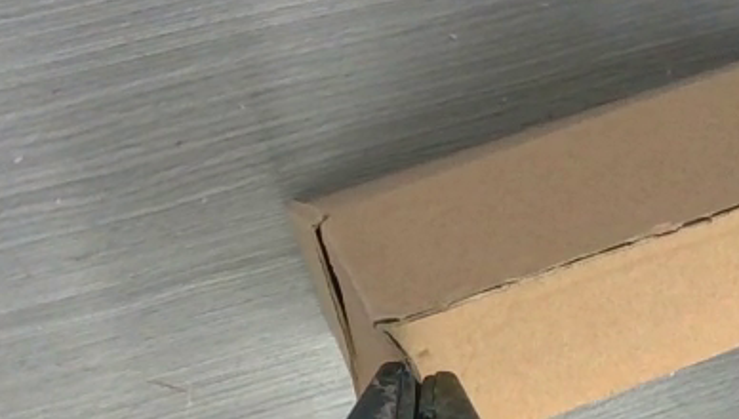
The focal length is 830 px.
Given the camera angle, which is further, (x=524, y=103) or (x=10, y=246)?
(x=524, y=103)

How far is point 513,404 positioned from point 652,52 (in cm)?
25.1

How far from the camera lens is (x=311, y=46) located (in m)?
0.359

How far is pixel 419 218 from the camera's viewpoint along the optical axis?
193 mm

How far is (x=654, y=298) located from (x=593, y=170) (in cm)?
3.7

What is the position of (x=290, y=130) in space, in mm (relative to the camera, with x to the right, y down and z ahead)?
(-33, -33, 359)

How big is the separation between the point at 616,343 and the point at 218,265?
21.3 centimetres

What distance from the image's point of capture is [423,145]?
36.6 centimetres

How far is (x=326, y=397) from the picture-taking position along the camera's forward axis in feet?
1.196

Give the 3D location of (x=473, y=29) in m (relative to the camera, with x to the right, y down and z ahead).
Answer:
(0.046, -0.078, 0.367)

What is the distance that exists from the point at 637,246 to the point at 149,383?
0.245 meters

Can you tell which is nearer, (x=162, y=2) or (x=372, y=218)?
(x=372, y=218)

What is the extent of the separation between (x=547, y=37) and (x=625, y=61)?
0.039 meters

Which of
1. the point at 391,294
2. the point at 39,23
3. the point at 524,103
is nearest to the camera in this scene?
the point at 391,294

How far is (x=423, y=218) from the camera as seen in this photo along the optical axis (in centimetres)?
19.3

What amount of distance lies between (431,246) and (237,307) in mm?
192

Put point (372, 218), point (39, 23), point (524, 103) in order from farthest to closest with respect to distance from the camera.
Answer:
point (524, 103)
point (39, 23)
point (372, 218)

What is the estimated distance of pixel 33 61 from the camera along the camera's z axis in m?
0.346

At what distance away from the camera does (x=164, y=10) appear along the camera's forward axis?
1.152 feet

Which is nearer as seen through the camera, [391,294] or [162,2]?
[391,294]

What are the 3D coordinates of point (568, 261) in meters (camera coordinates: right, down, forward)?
(0.043, 0.011, 0.173)

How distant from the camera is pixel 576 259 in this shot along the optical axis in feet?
0.569

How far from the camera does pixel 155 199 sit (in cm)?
35.3
